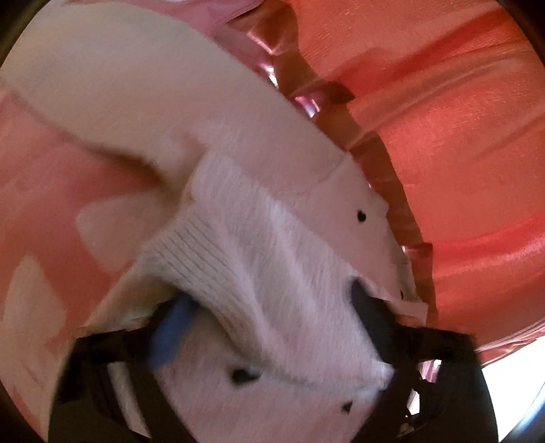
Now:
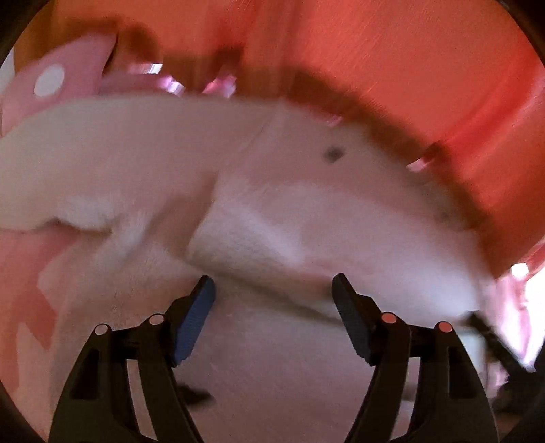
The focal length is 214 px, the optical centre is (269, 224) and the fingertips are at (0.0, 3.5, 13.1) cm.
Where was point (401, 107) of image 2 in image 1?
[420, 206]
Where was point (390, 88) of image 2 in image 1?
[423, 192]
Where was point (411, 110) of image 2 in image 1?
[425, 213]
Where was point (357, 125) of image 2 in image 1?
[382, 201]
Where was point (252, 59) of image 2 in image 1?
[352, 112]
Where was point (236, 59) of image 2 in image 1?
[337, 99]
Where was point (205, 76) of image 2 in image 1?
[306, 92]
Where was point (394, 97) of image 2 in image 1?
[421, 199]
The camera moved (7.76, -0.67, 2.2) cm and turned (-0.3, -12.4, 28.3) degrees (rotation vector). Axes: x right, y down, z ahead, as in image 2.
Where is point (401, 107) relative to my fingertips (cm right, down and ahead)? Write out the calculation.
Match in image 1: (420, 206)
Lens distortion: large, but it has little effect on this depth
Without the rotation = (420, 206) rotated by (0.3, 12.4, -28.3) degrees = (467, 105)
Shift in x = 467 - 401 = 66 px
Pixels from centre = 467 - 269 = 198 px
Depth = (focal length * move right - pixels from centre * move ahead) / shift = (214 * 7.76 - 198 * 2.2) / 66 = (1660.64 - 435.6) / 66 = 1225.04 / 66 = 18.6 cm
Right of the camera ~ 15.4 cm
Down from the camera ~ -13.8 cm
Offset = (right, down, depth) - fingertips = (15.4, -13.8, 18.6) - (0.0, 3.5, 13.1) = (15.4, -17.3, 5.5) cm
If I closed now, would that point be between the fingertips? no
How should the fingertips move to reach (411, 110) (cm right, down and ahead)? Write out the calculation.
Match in image 1: (425, 213)
Lens distortion: large, but it has little effect on this depth
Without the rotation = (425, 213) rotated by (0.3, 12.4, -28.3) degrees = (477, 109)
Shift in x = 477 - 411 = 66 px
Pixels from centre = 477 - 269 = 208 px
Depth = (focal length * move right - pixels from centre * move ahead) / shift = (214 * 7.76 - 208 * 2.2) / 66 = (1660.64 - 457.6) / 66 = 1203.04 / 66 = 18.2 cm
Right of the camera ~ 16.8 cm
Down from the camera ~ -13.4 cm
Offset = (right, down, depth) - fingertips = (16.8, -13.4, 18.2) - (0.0, 3.5, 13.1) = (16.8, -16.9, 5.1) cm
If I closed now, would that point be between the fingertips? no
